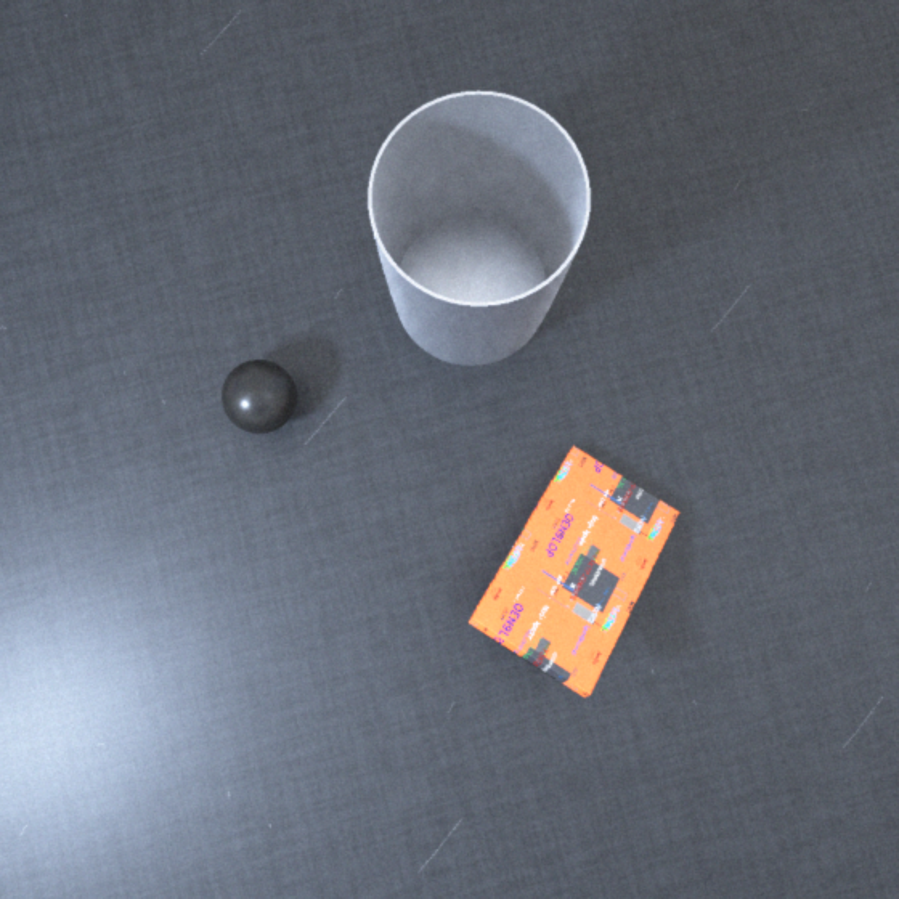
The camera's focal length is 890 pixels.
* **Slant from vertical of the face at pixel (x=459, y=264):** 90 deg
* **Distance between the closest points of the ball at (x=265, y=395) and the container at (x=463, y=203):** 7.1cm
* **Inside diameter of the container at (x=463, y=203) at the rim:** 9.5cm
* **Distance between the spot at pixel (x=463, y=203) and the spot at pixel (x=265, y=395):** 16.2cm
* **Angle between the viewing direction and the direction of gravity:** 6 deg
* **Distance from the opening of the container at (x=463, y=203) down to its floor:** 14.4cm
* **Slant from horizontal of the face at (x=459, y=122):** 90 deg
